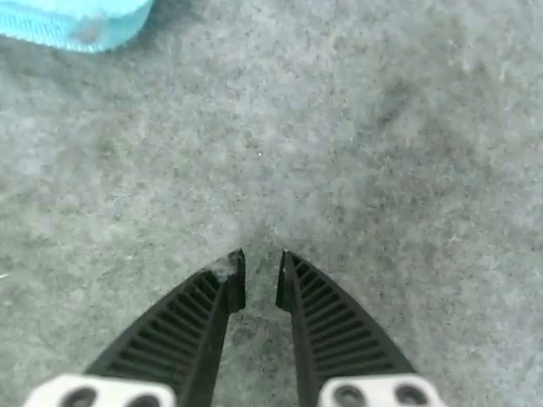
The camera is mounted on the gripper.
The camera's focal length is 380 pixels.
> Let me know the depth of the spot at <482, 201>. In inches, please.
Around 6.0 in.
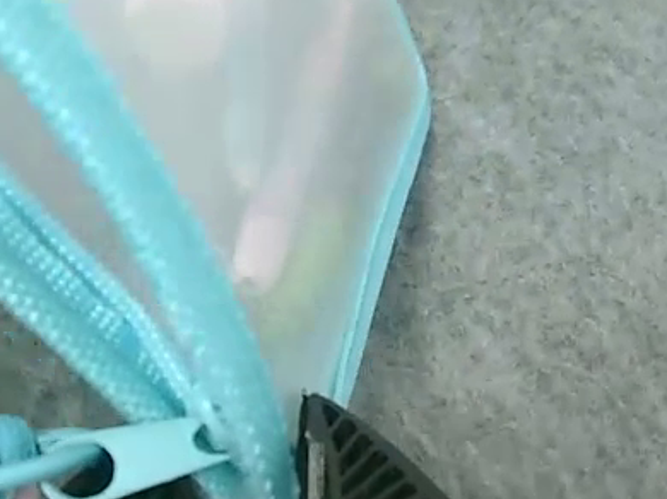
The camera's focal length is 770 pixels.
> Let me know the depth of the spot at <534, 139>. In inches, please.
Around 11.3 in.
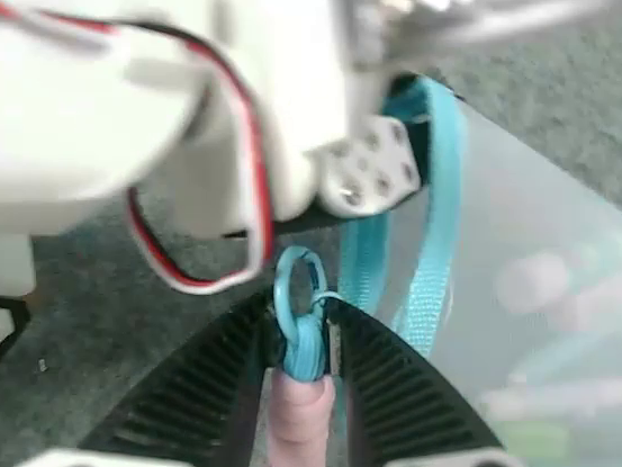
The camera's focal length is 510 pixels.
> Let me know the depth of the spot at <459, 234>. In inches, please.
Around 10.2 in.
